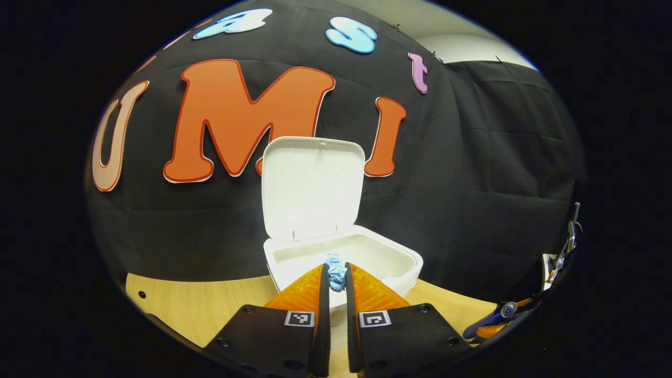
Question: I need the depth offset of pixel (458, 191) relative to pixel (253, 147), please. Tell me briefly.
Answer: About 329 mm.

Question: What's the straight distance from pixel (247, 237) over to pixel (355, 255)? Tell me briefly.
Answer: ~269 mm

Question: What's the camera's distance to pixel (409, 308)? Tell me briefly.
Answer: It's 61 mm away.

Question: Estimate the depth separation of pixel (385, 199) relative to pixel (355, 255). Tell me briefly.
Answer: About 251 mm.

